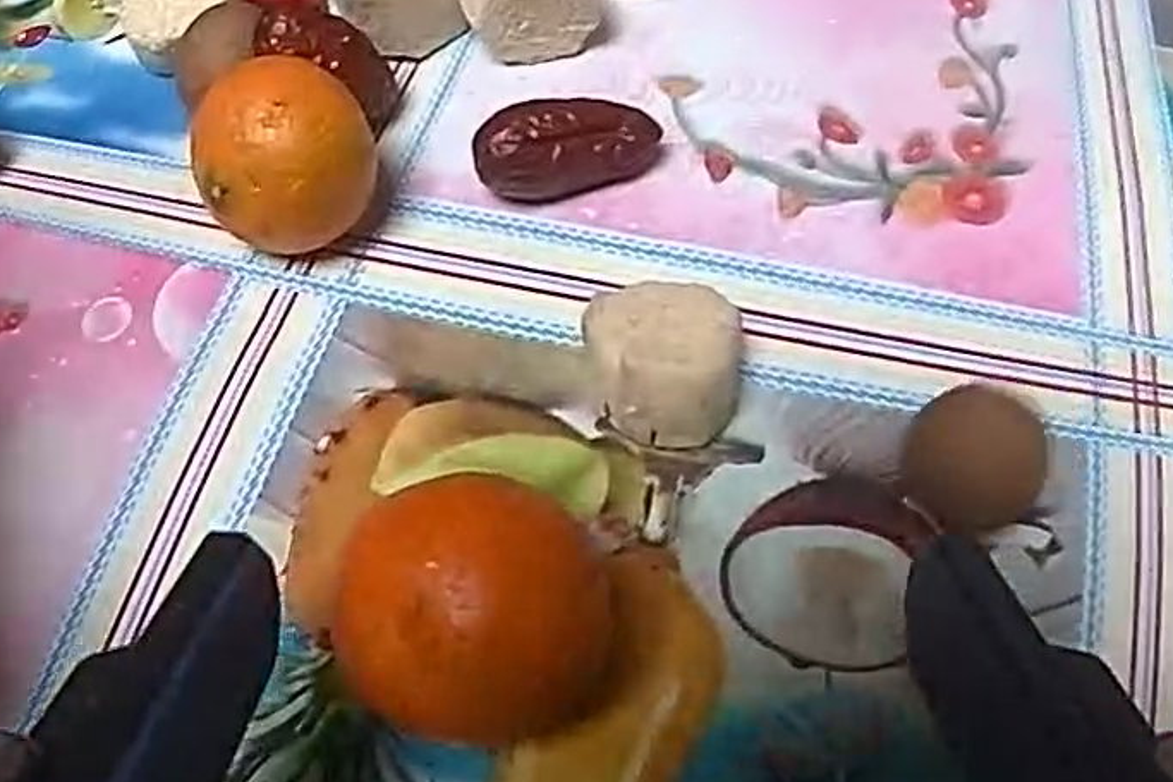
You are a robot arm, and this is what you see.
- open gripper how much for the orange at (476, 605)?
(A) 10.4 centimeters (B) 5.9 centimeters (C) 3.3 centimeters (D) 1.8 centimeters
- C
